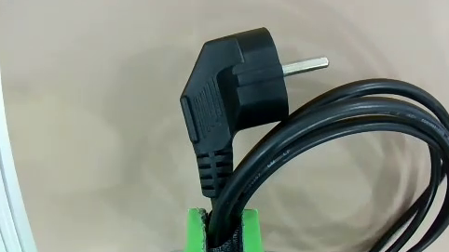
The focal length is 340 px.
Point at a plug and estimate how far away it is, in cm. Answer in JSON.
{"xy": [236, 89], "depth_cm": 11.7}
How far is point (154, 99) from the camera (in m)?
0.180
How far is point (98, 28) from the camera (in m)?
0.165
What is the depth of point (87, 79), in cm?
17.6
